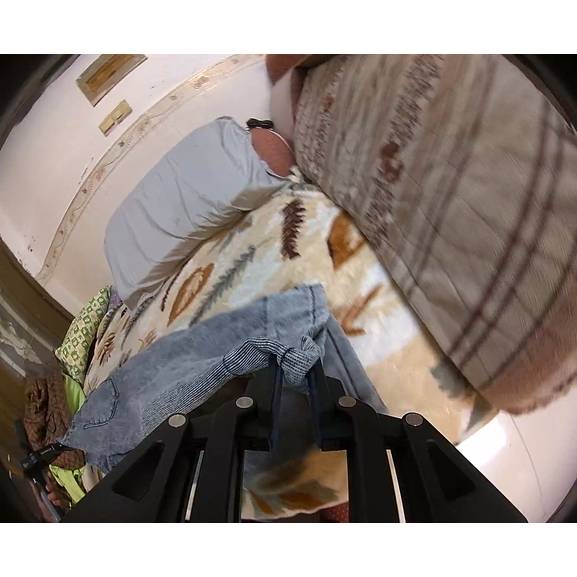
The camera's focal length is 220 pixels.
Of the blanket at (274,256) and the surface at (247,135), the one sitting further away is the surface at (247,135).
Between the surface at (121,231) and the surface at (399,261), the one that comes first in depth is the surface at (399,261).
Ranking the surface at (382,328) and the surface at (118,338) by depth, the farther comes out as the surface at (118,338).
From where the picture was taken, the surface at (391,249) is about 8.4 inches away.
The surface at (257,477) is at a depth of 6.6 inches.
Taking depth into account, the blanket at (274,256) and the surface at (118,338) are 24.6 inches apart.
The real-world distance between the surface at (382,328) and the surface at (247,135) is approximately 26.2 inches.
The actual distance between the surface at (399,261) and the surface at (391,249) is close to 0.8 inches.
